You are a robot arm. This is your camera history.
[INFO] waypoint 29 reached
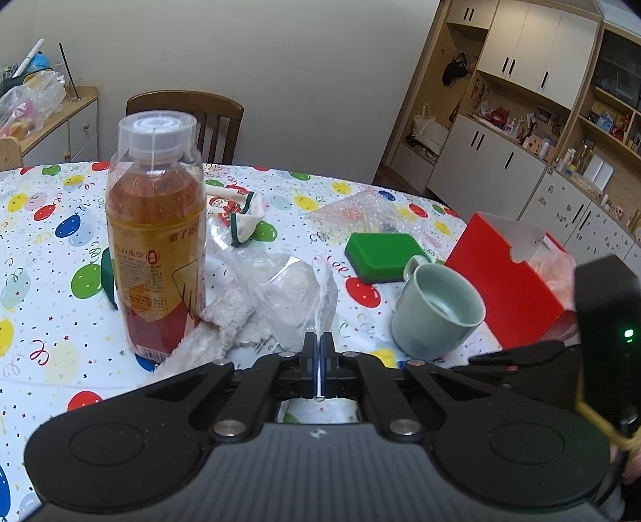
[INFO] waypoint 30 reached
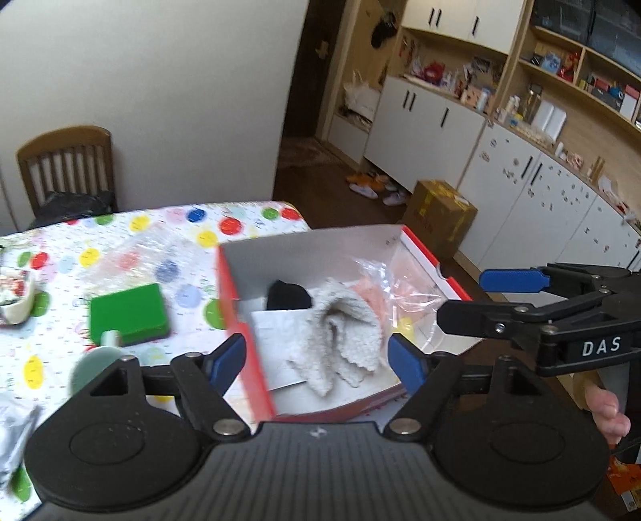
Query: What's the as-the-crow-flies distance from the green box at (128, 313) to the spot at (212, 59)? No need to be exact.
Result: 993 millimeters
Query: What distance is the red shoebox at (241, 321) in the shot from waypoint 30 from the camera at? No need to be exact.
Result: 264 millimeters
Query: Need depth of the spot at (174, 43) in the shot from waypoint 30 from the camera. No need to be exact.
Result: 740 millimeters
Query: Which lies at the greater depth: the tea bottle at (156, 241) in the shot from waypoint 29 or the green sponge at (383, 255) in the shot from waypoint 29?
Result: The green sponge
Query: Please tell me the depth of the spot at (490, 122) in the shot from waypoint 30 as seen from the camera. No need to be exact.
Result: 1430 millimeters
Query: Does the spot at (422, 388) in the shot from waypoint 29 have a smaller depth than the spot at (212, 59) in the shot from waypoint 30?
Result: Yes
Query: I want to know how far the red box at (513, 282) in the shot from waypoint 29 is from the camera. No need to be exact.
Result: 336 millimeters
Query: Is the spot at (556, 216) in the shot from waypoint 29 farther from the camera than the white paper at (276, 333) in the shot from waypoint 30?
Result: Yes
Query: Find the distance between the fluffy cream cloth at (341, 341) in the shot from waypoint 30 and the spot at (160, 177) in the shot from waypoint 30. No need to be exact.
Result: 1106 millimeters
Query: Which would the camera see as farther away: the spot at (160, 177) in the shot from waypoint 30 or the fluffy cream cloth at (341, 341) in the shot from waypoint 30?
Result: The spot at (160, 177) in the shot from waypoint 30
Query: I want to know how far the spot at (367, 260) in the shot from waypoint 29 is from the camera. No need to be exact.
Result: 358 millimeters
